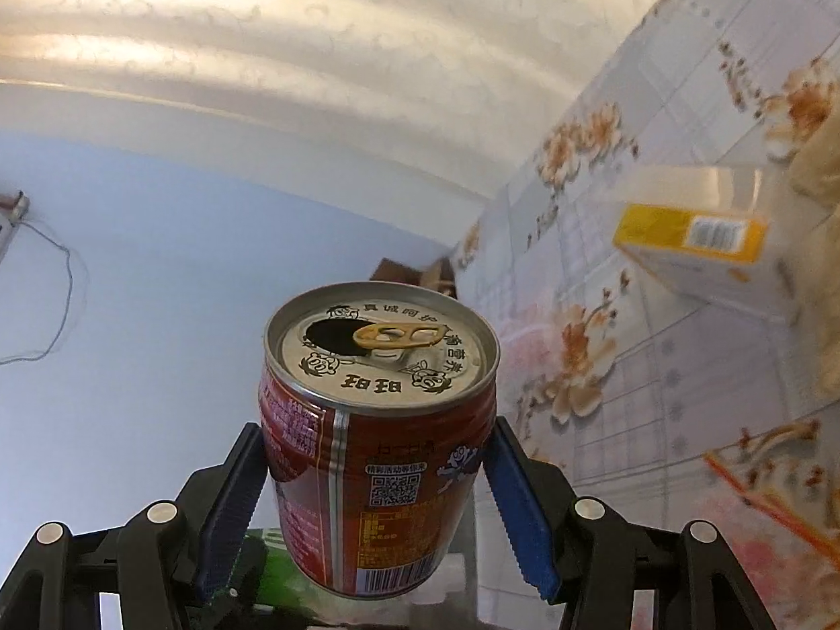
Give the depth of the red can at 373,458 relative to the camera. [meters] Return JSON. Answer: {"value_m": 0.08}
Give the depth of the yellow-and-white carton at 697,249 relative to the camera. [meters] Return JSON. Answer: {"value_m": 0.14}
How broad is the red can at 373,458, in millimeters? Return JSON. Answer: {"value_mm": 54}
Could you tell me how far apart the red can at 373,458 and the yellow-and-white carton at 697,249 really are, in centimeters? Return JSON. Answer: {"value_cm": 17}
